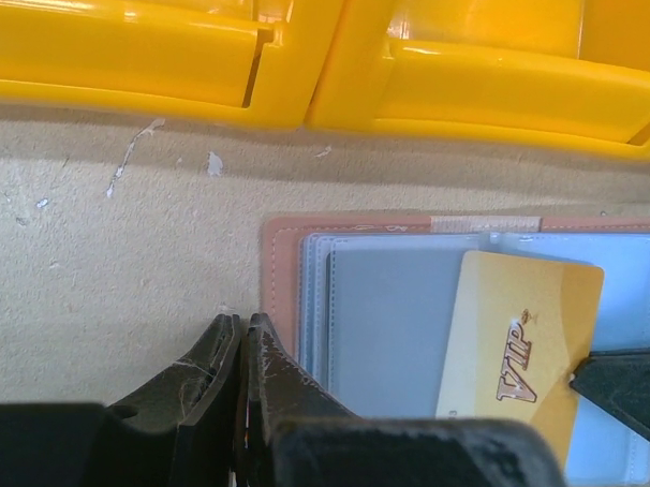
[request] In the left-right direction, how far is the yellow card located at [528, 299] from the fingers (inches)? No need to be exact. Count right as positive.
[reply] 4
